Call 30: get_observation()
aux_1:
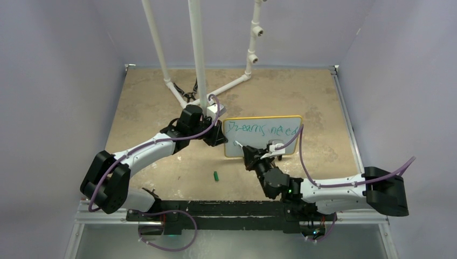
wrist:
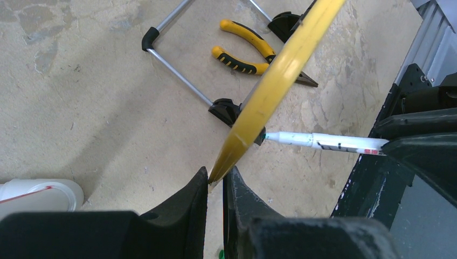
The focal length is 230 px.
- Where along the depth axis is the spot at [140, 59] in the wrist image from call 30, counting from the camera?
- About 242 millimeters
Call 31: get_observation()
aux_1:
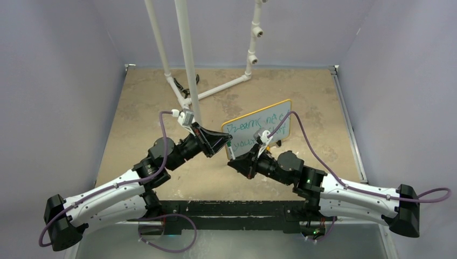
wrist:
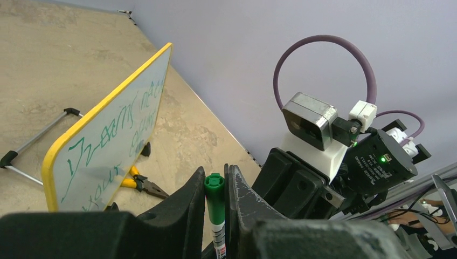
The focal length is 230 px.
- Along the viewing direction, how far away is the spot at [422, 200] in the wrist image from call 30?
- About 407 millimeters
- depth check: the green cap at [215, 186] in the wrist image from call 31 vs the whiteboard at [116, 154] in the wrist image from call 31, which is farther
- The whiteboard
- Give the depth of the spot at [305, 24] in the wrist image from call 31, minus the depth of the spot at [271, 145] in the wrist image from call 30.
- 333 millimeters
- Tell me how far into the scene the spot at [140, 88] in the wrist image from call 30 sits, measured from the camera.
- About 239 millimeters
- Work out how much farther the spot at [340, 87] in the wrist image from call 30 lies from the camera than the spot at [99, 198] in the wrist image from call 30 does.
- About 151 millimeters
